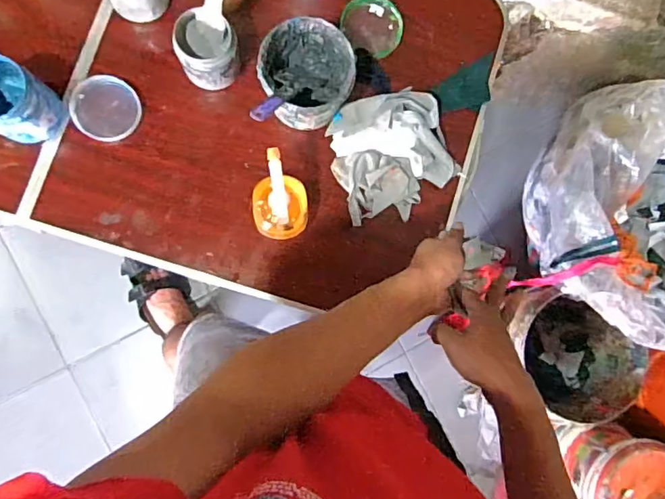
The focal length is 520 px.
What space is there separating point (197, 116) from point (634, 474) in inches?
41.19

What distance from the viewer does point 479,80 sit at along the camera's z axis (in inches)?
32.53

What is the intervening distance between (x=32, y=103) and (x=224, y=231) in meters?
0.295

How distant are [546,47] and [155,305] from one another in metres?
1.390

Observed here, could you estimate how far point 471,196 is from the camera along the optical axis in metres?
1.537

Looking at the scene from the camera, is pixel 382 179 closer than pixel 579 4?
Yes

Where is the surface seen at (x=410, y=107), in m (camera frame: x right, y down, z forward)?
(0.119, -0.213, 0.769)

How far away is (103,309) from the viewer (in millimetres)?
1389

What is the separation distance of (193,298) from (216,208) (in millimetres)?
708

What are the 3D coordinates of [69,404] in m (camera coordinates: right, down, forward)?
(-0.667, 0.393, 1.389)

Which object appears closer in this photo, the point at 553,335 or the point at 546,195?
the point at 546,195

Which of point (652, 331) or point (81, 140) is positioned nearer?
point (81, 140)

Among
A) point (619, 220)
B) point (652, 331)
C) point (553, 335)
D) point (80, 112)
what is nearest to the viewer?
point (80, 112)

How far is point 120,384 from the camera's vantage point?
138.0cm

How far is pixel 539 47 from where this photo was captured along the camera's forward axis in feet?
5.187

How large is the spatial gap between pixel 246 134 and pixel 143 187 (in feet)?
0.565

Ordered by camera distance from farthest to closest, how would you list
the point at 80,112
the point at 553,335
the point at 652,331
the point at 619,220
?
1. the point at 553,335
2. the point at 619,220
3. the point at 652,331
4. the point at 80,112

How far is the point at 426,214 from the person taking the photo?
2.694ft

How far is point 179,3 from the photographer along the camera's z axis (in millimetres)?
794

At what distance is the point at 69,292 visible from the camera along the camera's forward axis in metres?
1.394

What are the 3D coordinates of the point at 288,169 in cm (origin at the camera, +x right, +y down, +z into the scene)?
(-6.5, -12.3, 80.0)

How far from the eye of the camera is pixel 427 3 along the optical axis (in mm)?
818

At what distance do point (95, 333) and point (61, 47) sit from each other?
0.759 meters
